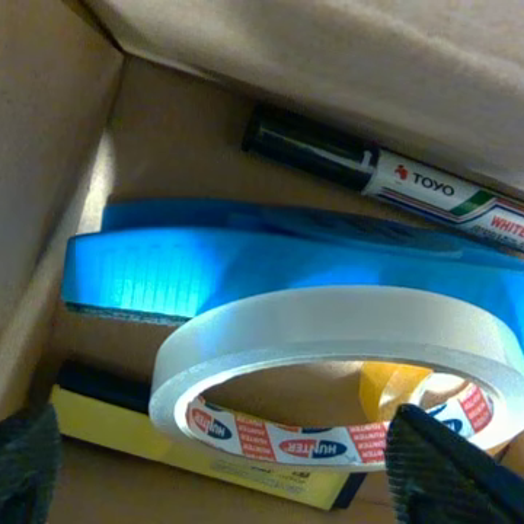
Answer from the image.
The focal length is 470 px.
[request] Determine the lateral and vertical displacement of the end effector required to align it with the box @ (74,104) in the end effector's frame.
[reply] Left by 30 mm, then up by 58 mm
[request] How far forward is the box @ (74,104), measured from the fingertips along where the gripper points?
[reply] 34 mm
